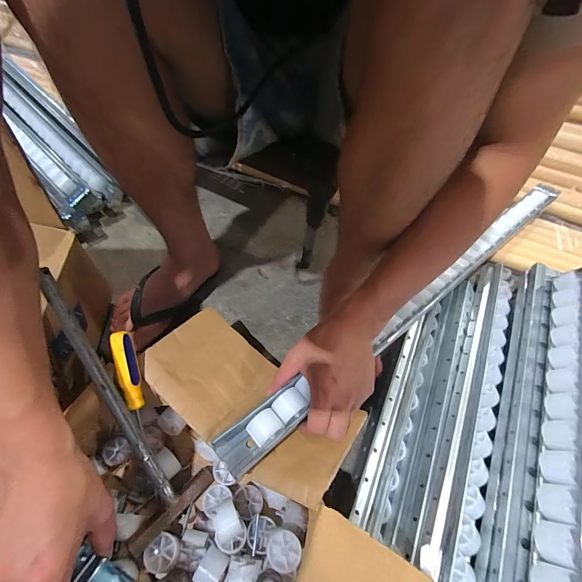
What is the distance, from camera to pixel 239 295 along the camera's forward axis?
0.555 m

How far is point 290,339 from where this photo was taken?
0.512 m

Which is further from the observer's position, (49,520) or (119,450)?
(119,450)

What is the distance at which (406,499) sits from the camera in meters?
0.351

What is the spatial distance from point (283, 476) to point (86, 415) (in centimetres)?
21.6

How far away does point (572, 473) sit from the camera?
31.2 centimetres

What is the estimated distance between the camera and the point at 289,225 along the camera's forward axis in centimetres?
69.3

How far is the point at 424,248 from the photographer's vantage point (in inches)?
12.62

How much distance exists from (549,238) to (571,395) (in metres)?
0.445

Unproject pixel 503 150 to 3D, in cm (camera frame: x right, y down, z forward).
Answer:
(18.5, -12.2, 29.8)

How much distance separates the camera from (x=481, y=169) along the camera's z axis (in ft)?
1.012

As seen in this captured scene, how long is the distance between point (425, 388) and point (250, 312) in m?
0.294

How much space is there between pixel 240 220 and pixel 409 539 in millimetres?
589

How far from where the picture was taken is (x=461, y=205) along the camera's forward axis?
0.314 meters

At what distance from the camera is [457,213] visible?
31.5cm

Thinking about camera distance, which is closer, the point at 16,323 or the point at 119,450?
the point at 16,323

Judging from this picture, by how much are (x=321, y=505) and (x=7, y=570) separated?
23.7 cm

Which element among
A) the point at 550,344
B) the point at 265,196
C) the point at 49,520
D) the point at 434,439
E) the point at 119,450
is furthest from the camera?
the point at 265,196

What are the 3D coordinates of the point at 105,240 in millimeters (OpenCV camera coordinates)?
(-375, -101, 604)

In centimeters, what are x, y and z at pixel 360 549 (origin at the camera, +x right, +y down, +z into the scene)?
(5.9, 22.3, 25.6)

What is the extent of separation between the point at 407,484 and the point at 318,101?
0.491 m

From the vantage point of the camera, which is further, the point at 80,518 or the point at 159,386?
the point at 159,386

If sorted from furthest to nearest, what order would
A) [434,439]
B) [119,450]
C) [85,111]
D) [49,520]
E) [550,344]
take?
[550,344], [434,439], [119,450], [85,111], [49,520]
